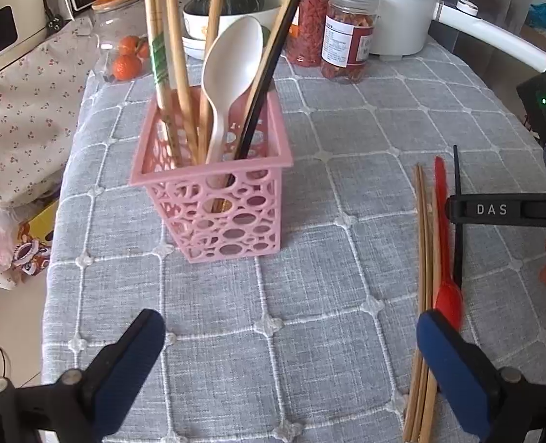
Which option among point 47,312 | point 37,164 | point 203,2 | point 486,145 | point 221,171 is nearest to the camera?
point 221,171

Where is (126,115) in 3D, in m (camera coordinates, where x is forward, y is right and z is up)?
(0.308, -0.173, 0.125)

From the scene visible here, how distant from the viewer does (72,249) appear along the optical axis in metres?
0.214

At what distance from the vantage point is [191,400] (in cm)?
15.7

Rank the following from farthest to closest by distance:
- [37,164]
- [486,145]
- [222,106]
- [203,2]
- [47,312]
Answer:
[37,164] > [203,2] > [486,145] > [47,312] > [222,106]

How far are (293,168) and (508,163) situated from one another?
0.830 ft

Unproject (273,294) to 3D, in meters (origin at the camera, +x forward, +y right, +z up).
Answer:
(0.197, 0.000, -0.049)

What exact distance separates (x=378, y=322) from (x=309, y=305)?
4.7 cm

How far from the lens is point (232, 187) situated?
146 millimetres

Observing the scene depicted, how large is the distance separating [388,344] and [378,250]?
0.071 m

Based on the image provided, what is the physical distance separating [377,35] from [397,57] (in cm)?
5.9

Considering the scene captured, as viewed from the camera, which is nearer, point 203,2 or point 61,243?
point 61,243

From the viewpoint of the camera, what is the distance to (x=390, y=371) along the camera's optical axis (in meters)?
0.162

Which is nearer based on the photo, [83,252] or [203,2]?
[83,252]

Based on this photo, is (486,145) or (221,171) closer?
(221,171)

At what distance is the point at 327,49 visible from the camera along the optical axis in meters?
0.308

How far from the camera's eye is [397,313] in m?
0.184

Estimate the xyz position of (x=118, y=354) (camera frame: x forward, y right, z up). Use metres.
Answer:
(0.074, -0.046, -0.039)

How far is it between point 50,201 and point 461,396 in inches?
26.10

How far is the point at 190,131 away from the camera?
0.552ft

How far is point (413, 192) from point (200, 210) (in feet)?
0.601

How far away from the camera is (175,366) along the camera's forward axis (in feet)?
0.553

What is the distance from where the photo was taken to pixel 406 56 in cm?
38.5
